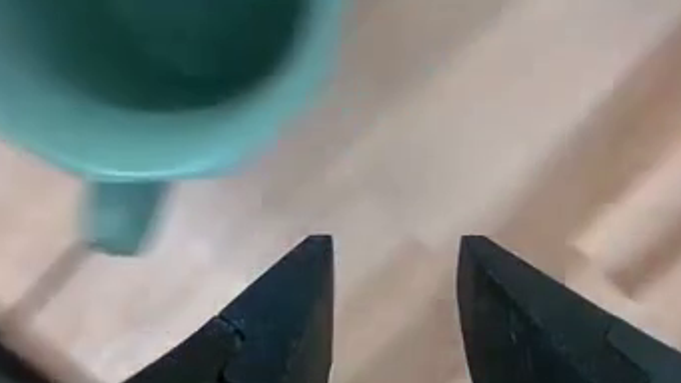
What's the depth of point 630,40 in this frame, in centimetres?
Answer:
27.3 cm.
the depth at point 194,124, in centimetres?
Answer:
15.8 cm.
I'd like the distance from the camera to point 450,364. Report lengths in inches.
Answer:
12.5 in.
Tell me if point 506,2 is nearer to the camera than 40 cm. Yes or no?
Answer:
Yes.
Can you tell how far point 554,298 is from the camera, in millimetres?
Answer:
81 mm.
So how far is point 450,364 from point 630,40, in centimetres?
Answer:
17.0 cm.
